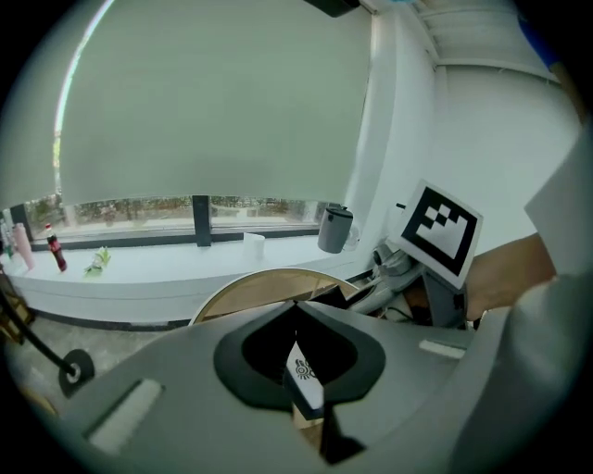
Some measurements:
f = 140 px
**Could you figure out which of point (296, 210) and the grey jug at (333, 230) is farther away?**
Point (296, 210) is more distant.

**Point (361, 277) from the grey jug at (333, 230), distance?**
About 74.6 centimetres.

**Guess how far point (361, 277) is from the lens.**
127.9 centimetres or so.

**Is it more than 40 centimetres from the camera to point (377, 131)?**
yes

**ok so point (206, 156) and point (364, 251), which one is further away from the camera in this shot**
The more distant is point (364, 251).

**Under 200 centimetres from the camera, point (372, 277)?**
yes

